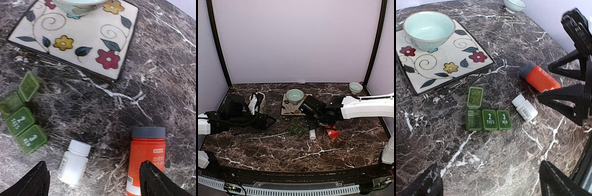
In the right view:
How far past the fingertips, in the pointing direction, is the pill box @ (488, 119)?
approx. 166 millimeters
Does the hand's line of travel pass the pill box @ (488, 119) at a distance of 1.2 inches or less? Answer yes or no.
no
